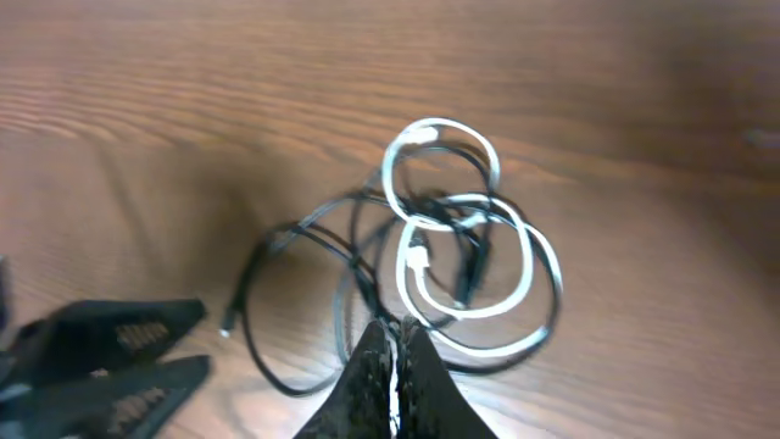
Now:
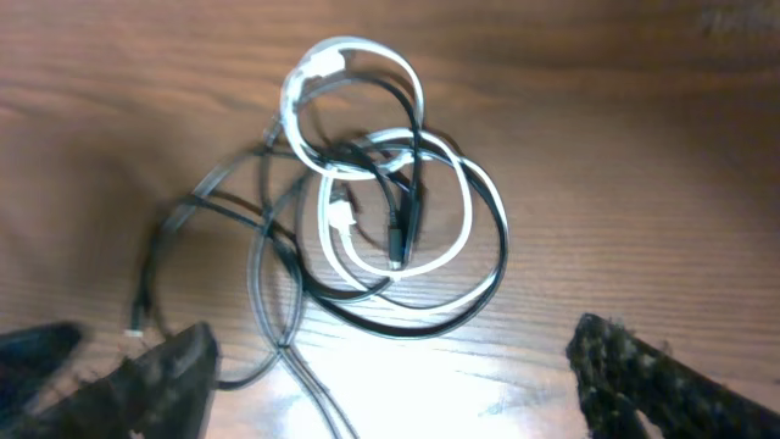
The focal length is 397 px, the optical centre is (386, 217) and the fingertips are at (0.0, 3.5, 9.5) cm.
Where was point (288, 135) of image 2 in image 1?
[384, 187]
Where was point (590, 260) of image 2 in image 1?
[634, 328]
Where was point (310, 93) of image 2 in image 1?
[404, 155]
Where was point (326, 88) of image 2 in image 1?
[417, 153]
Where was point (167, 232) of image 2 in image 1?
[270, 252]
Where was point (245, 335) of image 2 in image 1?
[318, 351]
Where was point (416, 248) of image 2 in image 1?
[477, 294]
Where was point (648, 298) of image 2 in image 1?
[690, 372]
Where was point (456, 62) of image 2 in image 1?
[530, 145]
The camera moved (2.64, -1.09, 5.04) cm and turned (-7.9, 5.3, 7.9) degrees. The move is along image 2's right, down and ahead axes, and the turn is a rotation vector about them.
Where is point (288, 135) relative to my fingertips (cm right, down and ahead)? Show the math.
In image 1: (384, 187)
Lens distortion: small
Corrected for the turn = (384, 187) rotated by (7.9, -5.3, -7.9) degrees = (339, 134)
Disparity in x = 339 - 288 = 51 px
Pixels from centre = 339 - 386 = -47 px
Depth = (focal length × move right - pixels from centre × move ahead) / disparity = (397 × 2.64 - (-47) × 5.04) / 51 = (1048.08 - (-236.88)) / 51 = 1284.96 / 51 = 25.2 cm
Right of the camera = (x - centre x) × depth / focal length = (288 - 386) × 25.2 / 397 = -6.2 cm
Down from the camera = (y - centre y) × depth / focal length = (135 - 217) × 25.2 / 397 = -5.2 cm
From the fingertips = (right, down, depth) - fingertips = (-6.2, -5.2, 25.2) - (0.0, 3.5, 9.5) = (-6.2, -8.7, 15.7) cm
Between the fingers? no
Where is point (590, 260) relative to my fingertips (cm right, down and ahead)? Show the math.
In image 1: (634, 328)
Lens distortion: small
Corrected for the turn = (634, 328) rotated by (7.9, -5.3, -7.9) degrees = (589, 237)
Disparity in y = 237 - 260 = -23 px
Pixels from centre = 237 - 217 = 20 px
Depth = (focal length × move down - pixels from centre × move ahead) / disparity = (397 × (-1.09) - 20 × 5.04) / (-23) = (-432.73 - 100.8) / (-23) = -533.53 / (-23) = 23.2 cm
Right of the camera = (x - centre x) × depth / focal length = (590 - 386) × 23.2 / 397 = 11.9 cm
Down from the camera = (y - centre y) × depth / focal length = (260 - 217) × 23.2 / 397 = 2.5 cm
From the fingertips = (right, down, depth) - fingertips = (11.9, 2.5, 23.2) - (0.0, 3.5, 9.5) = (11.9, -1.0, 13.7) cm
Between the fingers? no
